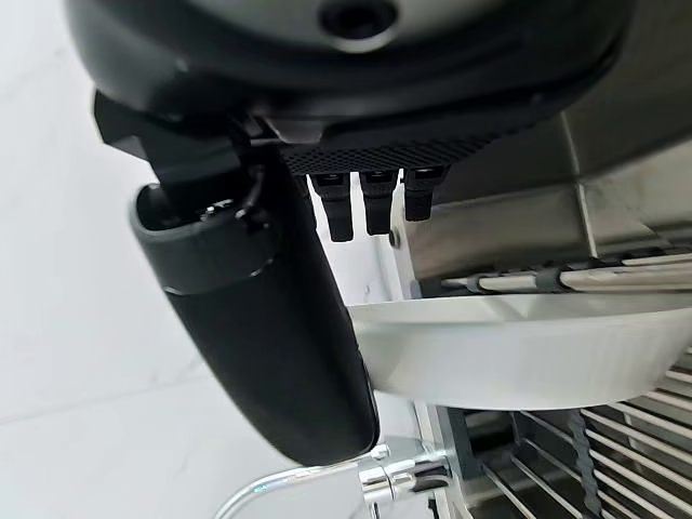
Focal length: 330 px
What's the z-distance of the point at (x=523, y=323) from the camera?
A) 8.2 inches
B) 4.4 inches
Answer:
B) 4.4 inches
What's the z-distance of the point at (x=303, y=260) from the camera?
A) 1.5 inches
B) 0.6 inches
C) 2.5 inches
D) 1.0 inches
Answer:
C) 2.5 inches
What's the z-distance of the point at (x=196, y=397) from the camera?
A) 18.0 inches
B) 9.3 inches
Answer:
A) 18.0 inches
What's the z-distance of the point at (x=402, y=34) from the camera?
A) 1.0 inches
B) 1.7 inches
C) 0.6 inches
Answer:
B) 1.7 inches
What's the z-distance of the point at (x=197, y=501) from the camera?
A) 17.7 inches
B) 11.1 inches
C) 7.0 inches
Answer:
A) 17.7 inches
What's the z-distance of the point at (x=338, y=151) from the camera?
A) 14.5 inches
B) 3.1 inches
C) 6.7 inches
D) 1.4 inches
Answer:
B) 3.1 inches
